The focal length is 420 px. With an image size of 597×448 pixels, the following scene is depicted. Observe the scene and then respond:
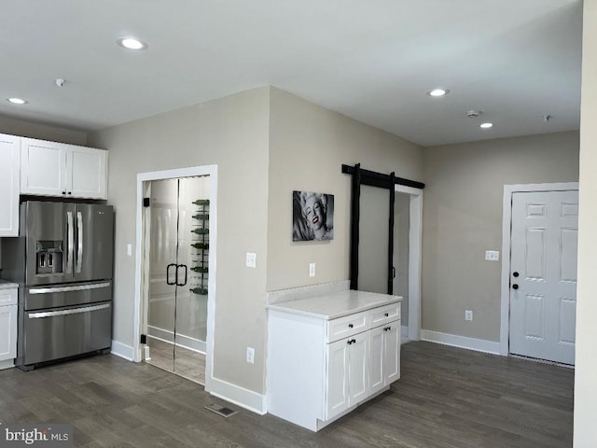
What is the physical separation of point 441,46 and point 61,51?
8.15 ft

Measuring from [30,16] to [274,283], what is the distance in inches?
92.5

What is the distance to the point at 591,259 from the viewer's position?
1.94m

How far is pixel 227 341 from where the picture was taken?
3.63m

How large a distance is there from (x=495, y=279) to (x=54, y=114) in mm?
5376

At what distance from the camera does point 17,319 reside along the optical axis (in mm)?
4254

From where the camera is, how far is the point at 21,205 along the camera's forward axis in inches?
169

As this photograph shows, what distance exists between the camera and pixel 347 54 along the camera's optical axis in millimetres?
2777

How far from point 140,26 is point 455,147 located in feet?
14.0

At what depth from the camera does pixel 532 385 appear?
13.5 ft

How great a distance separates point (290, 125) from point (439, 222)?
2.96 metres

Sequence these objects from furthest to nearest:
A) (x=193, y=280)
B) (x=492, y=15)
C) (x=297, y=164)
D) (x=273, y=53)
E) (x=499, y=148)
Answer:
(x=499, y=148) > (x=193, y=280) > (x=297, y=164) > (x=273, y=53) > (x=492, y=15)

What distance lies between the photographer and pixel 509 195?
513 centimetres

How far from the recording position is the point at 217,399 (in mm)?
3584

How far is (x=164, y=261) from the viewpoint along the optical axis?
4.58 metres

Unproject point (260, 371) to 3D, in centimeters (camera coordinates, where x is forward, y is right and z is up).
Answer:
(339, -30, -118)

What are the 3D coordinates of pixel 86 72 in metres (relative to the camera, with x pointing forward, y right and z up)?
(3.20, -1.60, 1.14)

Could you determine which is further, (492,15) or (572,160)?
(572,160)

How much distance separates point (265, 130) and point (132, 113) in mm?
1752

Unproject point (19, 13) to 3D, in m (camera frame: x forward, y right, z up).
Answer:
(2.32, -1.53, 1.15)

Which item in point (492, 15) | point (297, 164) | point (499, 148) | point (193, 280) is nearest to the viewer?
point (492, 15)

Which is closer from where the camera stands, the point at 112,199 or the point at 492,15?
the point at 492,15
